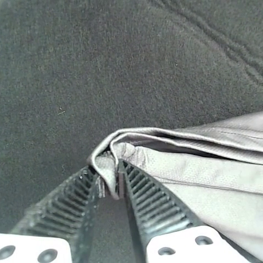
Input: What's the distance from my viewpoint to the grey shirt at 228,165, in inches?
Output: around 7.3in
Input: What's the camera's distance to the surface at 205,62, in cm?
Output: around 20.8cm
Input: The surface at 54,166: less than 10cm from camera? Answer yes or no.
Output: no
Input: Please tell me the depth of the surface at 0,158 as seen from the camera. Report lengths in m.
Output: around 0.259m
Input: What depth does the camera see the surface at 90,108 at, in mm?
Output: around 235mm
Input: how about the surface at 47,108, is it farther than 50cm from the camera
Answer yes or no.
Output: no
